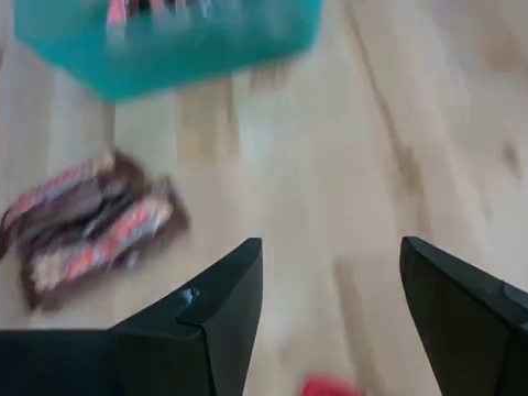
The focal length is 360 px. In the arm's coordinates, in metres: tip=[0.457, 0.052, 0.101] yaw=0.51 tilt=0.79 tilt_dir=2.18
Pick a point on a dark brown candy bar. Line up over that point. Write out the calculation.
Dark brown candy bar: at (144, 220)
Where the gripper would land: (343, 303)
Offset right in the image ≈ -0.112 m
Offset up in the image ≈ 0.042 m
Image right, in the arm's axes = (cos(yaw), sin(yaw)) = (cos(0.51), sin(0.51)) = (0.873, 0.488)
Image up, in the arm's axes = (-sin(yaw), cos(yaw)) = (-0.488, 0.873)
Move = offset right × image right + offset up × image up = -0.112 × (0.873, 0.488) + 0.042 × (-0.488, 0.873) = (-0.118, -0.018) m
New position = tip + move = (0.457, 0.052) + (-0.118, -0.018) = (0.339, 0.034) m
Length of the move = √((-0.118)² + (-0.018)²) = 0.119 m
Lined up before moving (within 0.02 m)? 0.119 ≥ 0.02, so no
